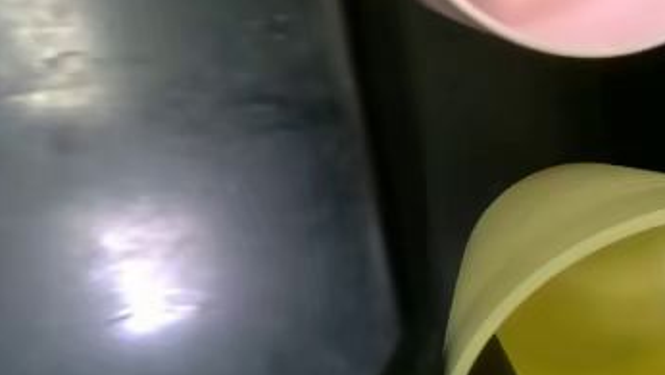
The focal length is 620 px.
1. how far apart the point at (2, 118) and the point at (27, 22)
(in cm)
Approximately 2.7 centimetres
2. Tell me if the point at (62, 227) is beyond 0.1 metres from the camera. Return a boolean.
True
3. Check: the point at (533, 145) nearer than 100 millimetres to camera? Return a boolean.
False
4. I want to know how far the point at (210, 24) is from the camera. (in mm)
Approximately 185 millimetres
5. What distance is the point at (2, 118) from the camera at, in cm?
Approximately 18.4 centimetres
